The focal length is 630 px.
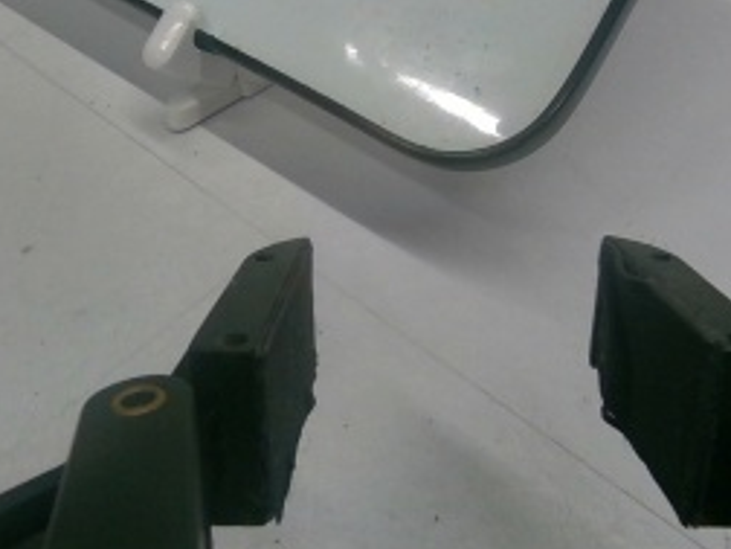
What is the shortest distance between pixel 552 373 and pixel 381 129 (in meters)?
0.076

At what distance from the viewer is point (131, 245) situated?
181 millimetres

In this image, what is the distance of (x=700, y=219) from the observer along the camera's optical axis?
0.607 ft

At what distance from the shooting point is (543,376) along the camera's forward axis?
0.153 m

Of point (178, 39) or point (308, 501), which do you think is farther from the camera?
point (178, 39)

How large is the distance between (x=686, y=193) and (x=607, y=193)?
25 mm

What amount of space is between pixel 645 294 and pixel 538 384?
0.074 m

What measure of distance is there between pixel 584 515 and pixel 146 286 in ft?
0.401

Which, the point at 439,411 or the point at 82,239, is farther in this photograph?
the point at 82,239

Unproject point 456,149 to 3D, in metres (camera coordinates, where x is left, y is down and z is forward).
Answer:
(-0.023, -0.031, 0.155)

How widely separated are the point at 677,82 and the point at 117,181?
0.657ft

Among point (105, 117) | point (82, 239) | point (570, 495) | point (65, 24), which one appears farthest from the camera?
point (65, 24)

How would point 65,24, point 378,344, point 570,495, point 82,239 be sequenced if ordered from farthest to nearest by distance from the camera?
1. point 65,24
2. point 82,239
3. point 378,344
4. point 570,495

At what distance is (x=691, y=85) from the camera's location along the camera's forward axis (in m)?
0.227

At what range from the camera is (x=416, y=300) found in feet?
0.550

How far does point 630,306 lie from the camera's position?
85 mm

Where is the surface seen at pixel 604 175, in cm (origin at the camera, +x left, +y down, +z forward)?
(-7.7, -3.2, 19.7)

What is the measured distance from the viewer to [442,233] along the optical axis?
0.599 ft

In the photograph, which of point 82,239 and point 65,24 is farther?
point 65,24

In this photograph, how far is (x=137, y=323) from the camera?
165mm

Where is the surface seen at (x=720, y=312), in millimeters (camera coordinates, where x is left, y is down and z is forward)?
(-43, 5, 74)

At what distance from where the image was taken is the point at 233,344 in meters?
0.074

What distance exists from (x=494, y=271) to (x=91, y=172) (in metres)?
0.128
